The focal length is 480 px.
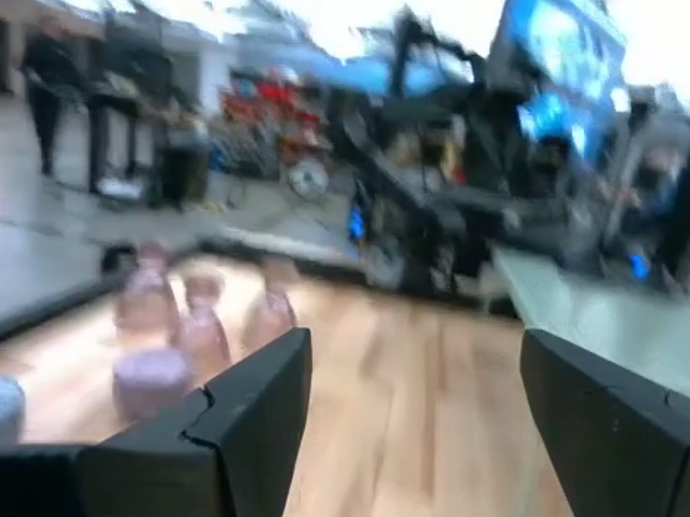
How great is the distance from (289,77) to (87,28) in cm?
136.5

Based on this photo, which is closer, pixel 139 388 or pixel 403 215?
pixel 139 388

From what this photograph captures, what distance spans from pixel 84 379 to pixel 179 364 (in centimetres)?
9.5

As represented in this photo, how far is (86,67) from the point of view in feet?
11.02

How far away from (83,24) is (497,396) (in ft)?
12.58

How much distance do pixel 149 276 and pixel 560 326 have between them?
0.42m

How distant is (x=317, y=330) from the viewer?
556mm

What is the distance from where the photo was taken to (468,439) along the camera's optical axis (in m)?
0.39

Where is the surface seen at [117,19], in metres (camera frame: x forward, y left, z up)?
(3.331, 1.538, 1.618)

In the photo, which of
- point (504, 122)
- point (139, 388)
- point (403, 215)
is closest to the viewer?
point (139, 388)

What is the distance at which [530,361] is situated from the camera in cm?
9.9

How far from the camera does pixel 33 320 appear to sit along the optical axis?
1.615 ft

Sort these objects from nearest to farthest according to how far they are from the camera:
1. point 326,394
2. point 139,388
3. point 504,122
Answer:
point 139,388
point 326,394
point 504,122

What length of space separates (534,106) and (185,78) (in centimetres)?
340.3

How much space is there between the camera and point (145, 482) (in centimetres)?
4.4

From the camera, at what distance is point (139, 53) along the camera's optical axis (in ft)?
11.08

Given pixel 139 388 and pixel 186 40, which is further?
pixel 186 40

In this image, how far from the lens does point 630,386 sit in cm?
7.3

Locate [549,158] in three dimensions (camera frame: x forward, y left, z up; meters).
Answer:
(0.638, -0.280, 0.138)

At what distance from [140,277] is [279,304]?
0.500 feet

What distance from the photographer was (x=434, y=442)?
1.260 ft

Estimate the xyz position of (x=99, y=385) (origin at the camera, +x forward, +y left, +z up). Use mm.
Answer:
(418, 209, -109)

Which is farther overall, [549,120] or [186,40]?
[186,40]
